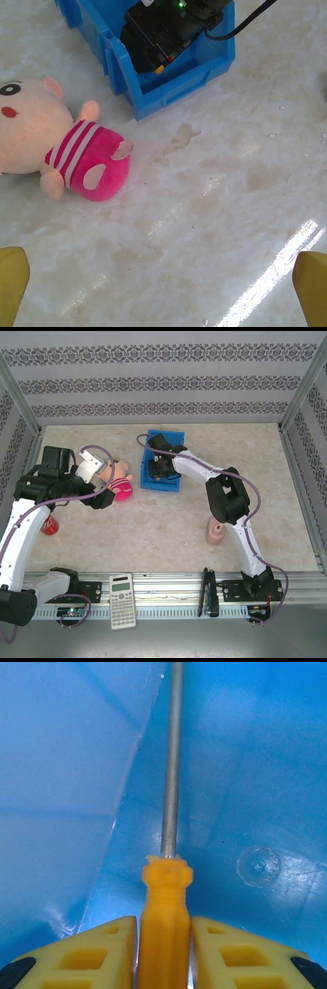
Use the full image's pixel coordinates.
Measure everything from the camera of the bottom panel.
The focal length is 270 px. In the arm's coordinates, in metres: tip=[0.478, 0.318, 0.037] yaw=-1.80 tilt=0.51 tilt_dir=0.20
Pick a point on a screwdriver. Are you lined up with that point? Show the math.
Screwdriver: at (166, 934)
Where the gripper would land: (163, 929)
Offset right in the picture ≈ 0.004 m
Offset up in the picture ≈ 0.005 m
Picture right, in the arm's axes = (cos(yaw), sin(yaw)) = (cos(-1.80), sin(-1.80)) = (-0.227, -0.974)
Picture up, in the arm's axes = (-sin(yaw), cos(yaw)) = (0.974, -0.227)
Move = offset right × picture right + offset up × picture up = 0.004 × (-0.227, -0.974) + 0.005 × (0.974, -0.227) = (0.004, -0.005) m
Goal = tip + move = (0.478, 0.318) + (0.004, -0.005) = (0.482, 0.313) m
Length of the move = √(0.004² + (-0.005)²) = 0.006 m
Lined up (within 0.02 m)? 0.006 < 0.02, so yes
